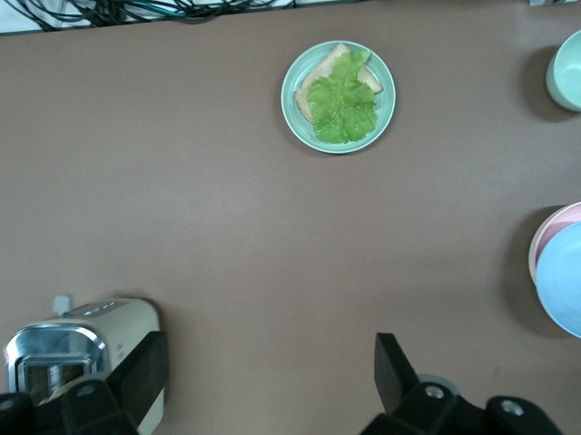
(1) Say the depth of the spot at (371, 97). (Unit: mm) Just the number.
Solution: 613
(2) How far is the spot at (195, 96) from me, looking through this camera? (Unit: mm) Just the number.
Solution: 647
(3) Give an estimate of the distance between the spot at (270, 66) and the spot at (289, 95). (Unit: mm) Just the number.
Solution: 68
